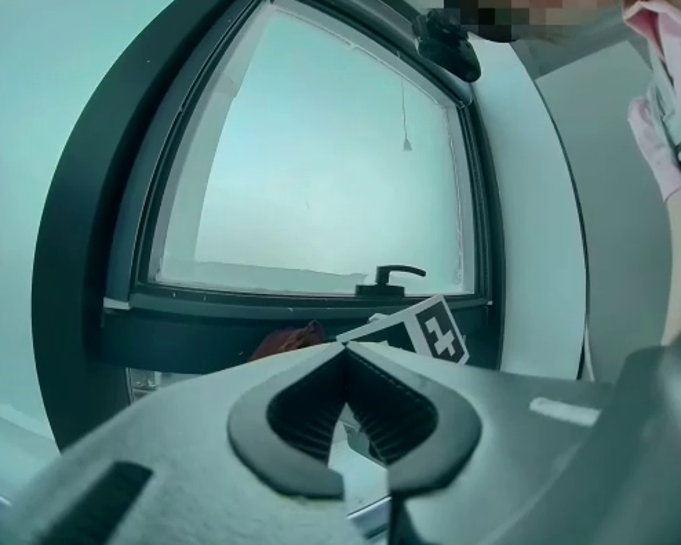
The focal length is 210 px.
(1) Which one is deeper in the image, point (x=247, y=135) or point (x=429, y=283)?
(a) point (x=247, y=135) (b) point (x=429, y=283)
Solution: (b)
(2) Which one is deeper in the image, point (x=316, y=64) or point (x=306, y=324)?
(a) point (x=316, y=64) (b) point (x=306, y=324)
Solution: (a)
(3) Which one is deeper in the image, point (x=210, y=191) or point (x=148, y=279)?
(a) point (x=210, y=191) (b) point (x=148, y=279)
Solution: (a)
(4) i need the depth for point (x=262, y=294)
(a) 281 mm (b) 60 mm (c) 130 mm
Solution: (a)
(5) Tell me how far it is between point (x=306, y=324) and point (x=210, y=191).
(a) 527 mm (b) 254 mm (c) 123 mm
Solution: (b)
(6) dist point (x=148, y=279) to point (x=429, y=283)?
(a) 1233 mm (b) 276 mm (c) 583 mm (d) 2606 mm
Solution: (c)
(7) Give the 3D distance separating point (x=316, y=64) and point (x=262, y=294).
(a) 1996 mm (b) 1044 mm (c) 546 mm (d) 3815 mm
Solution: (c)
